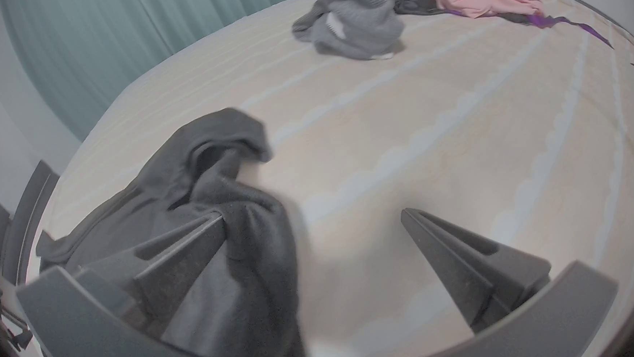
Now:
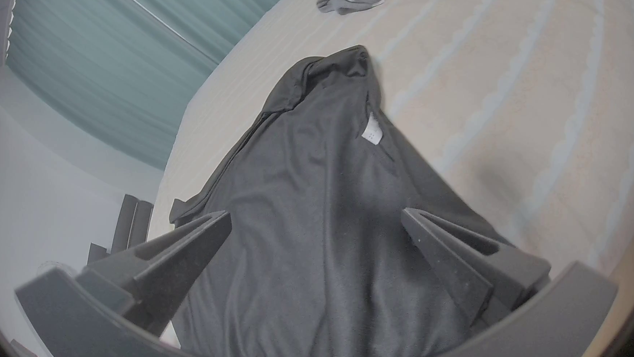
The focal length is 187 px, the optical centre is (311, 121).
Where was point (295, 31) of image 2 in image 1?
[251, 53]
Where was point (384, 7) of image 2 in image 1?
[390, 67]
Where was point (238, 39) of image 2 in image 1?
[201, 36]
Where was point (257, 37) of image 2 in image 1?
[216, 42]
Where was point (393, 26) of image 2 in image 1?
[406, 114]
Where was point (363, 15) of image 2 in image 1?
[351, 68]
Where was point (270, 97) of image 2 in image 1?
[149, 164]
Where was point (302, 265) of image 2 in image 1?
out of view
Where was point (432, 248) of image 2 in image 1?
on the gripper
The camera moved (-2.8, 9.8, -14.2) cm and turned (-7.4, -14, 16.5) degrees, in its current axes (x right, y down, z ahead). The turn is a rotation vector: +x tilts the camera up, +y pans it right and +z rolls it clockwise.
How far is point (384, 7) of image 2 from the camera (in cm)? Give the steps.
Match in image 1: (390, 67)
Lens distortion: too large to triangulate
Depth ≈ 29.7 cm
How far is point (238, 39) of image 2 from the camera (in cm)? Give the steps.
Match in image 1: (201, 36)
Lens distortion: too large to triangulate
Depth ≈ 139.2 cm
